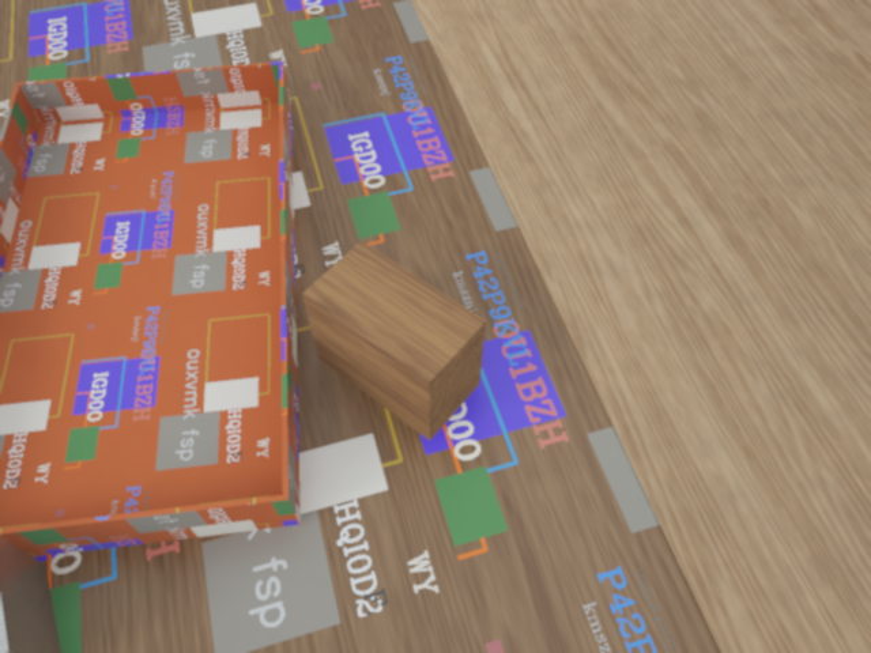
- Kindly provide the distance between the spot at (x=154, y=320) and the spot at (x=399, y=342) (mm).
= 183
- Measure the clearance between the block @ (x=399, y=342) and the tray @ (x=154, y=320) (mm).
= 14
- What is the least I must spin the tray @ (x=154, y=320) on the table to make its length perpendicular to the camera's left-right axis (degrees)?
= 7
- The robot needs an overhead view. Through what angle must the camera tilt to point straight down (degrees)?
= 33
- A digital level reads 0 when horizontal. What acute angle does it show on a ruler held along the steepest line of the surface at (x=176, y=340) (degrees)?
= 0
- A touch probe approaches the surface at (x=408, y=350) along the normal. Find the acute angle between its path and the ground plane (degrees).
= 90
